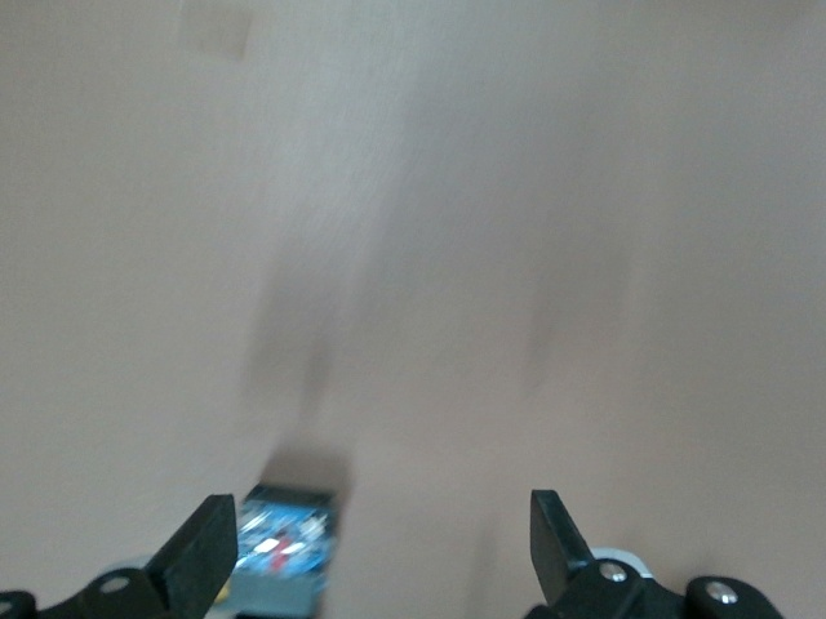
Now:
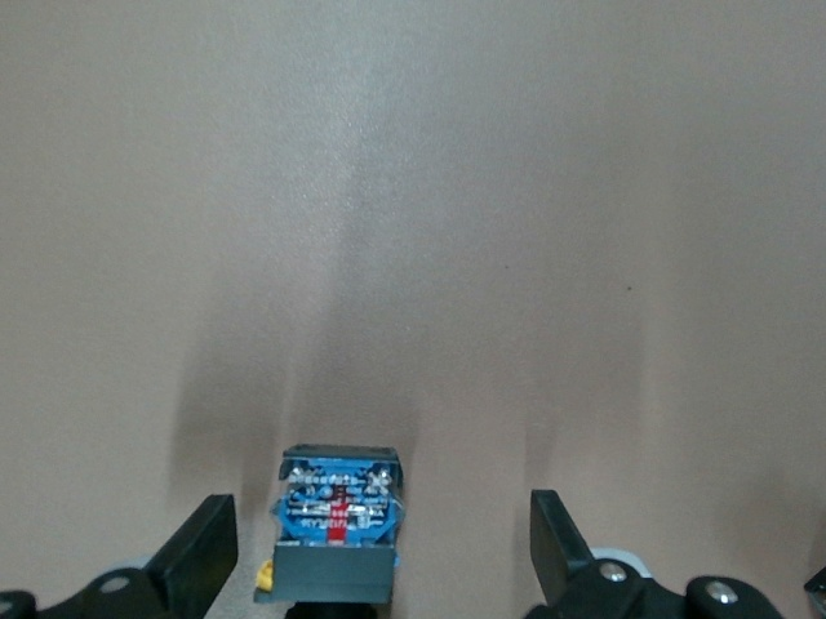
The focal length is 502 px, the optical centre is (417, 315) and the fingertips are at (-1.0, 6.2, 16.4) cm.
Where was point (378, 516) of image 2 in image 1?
[314, 551]
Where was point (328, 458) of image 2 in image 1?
[280, 503]
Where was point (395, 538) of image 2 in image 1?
[327, 569]
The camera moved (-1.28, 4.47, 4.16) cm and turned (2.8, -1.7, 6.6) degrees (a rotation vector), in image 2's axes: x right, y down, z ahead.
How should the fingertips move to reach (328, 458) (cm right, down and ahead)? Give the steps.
In image 1: (280, 503)
Lens distortion: small
Without the rotation = (280, 503) rotated by (-2.8, 1.7, -6.6) degrees = (317, 544)
Disparity in y = 544 - 458 = 86 px
Pixels from centre = 544 - 315 = 229 px
Depth = (focal length * move down - pixels from centre * move ahead) / disparity = (502 * 4.47 - 229 * 4.16) / 86 = (2243.94 - 952.64) / 86 = 1291.3 / 86 = 15.0 cm
Right of the camera = (x - centre x) * depth / focal length = (328 - 417) * 15.0 / 502 = -2.7 cm
Down from the camera = (y - centre y) * depth / focal length = (458 - 315) * 15.0 / 502 = 4.3 cm
From the fingertips = (right, down, depth) - fingertips = (-2.7, 4.3, 15.0) - (-1.0, 6.2, 16.4) = (-1.7, -1.9, -1.4) cm
Would closing now pinch that exact spot? no
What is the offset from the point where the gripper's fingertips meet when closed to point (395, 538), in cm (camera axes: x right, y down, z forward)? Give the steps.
In image 1: (327, 569)
Lens distortion: small
Without the rotation = (327, 569) rotated by (-2.8, 1.7, -6.6) degrees = (372, 608)
Disparity in y = 608 - 538 = 70 px
Pixels from centre = 608 - 315 = 293 px
Depth = (focal length * move down - pixels from centre * move ahead) / disparity = (502 * 4.47 - 293 * 4.16) / 70 = (2243.94 - 1218.88) / 70 = 1025.06 / 70 = 14.6 cm
Right of the camera = (x - centre x) * depth / focal length = (395 - 417) * 14.6 / 502 = -0.6 cm
Down from the camera = (y - centre y) * depth / focal length = (538 - 315) * 14.6 / 502 = 6.5 cm
From the fingertips = (right, down, depth) - fingertips = (-0.6, 6.5, 14.6) - (-1.0, 6.2, 16.4) = (0.4, 0.3, -1.8) cm
Would closing now pinch that exact spot? yes
